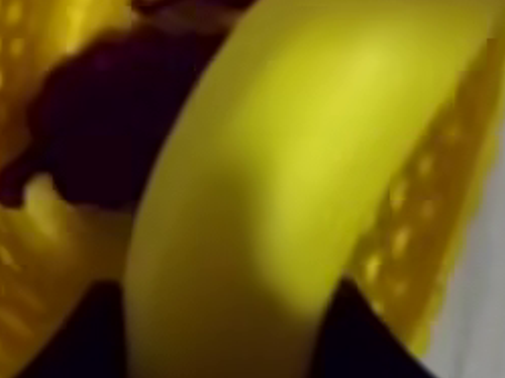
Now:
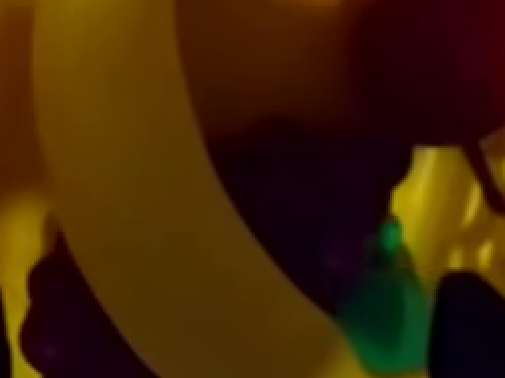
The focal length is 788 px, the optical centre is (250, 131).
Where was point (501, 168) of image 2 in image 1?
hidden
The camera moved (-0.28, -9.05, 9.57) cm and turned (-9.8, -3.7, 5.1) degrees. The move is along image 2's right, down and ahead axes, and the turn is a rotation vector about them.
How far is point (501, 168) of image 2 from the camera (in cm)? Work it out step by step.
In image 1: hidden, so can't triangulate
Estimated depth ≈ 20.4 cm
